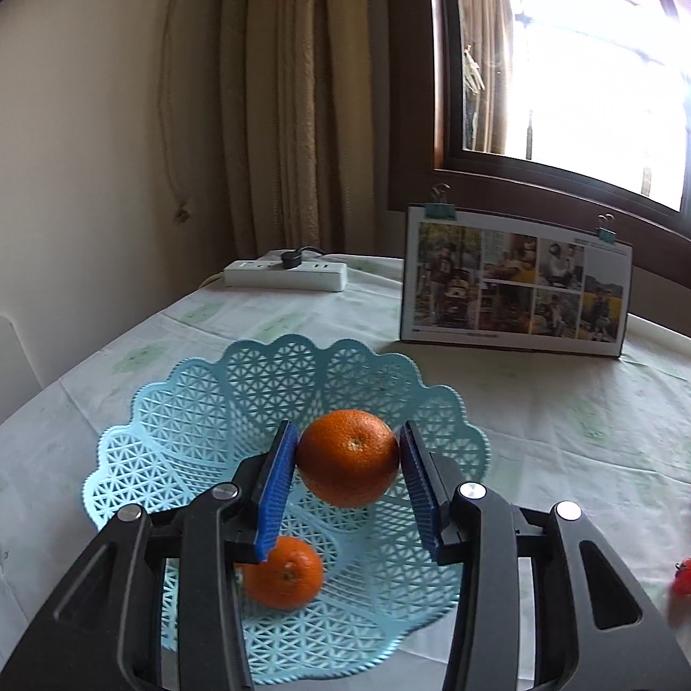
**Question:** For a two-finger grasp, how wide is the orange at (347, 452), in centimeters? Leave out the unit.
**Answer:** 3.7

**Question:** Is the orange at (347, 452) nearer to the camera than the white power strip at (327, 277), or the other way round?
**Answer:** orange

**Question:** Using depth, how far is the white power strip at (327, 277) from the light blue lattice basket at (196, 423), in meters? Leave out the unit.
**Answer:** 0.291

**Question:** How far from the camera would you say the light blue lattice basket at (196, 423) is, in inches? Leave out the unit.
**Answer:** 8.2

